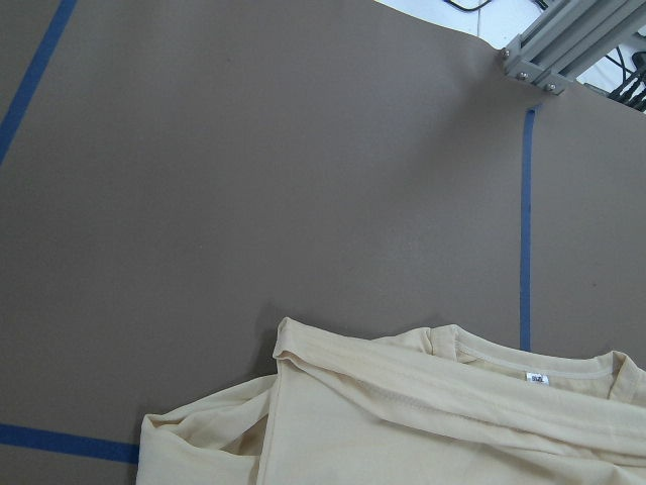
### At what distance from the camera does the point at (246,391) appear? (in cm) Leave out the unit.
29.7

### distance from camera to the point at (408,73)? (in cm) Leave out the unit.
41.6

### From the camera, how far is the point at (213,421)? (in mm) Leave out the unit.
285

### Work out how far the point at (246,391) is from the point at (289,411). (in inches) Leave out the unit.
1.2

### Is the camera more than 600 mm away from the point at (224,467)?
No.

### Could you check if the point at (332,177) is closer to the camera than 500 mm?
Yes.

